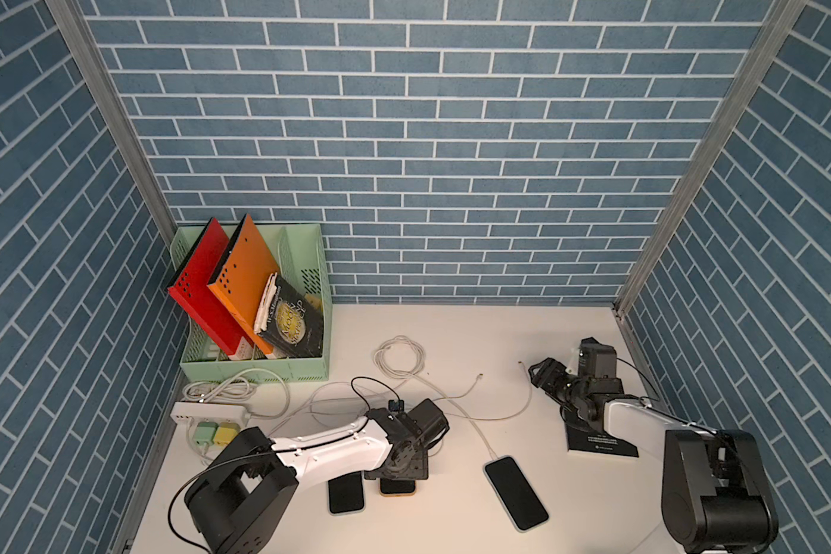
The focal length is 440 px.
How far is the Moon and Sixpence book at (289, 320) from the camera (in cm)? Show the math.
Edge pixels: (289, 282), (289, 359)
Real size ≈ 17.8 cm
Size in the image = 359 − 282 = 77 px
Distance = focal length × real size ÷ size in the image = 440 × 17.8 ÷ 77 = 101.7 cm
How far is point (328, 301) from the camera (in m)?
1.22
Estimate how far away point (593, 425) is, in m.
0.73
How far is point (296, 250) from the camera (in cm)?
106.6
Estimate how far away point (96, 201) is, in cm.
82.0
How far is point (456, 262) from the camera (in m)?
1.16
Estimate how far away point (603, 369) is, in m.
0.76
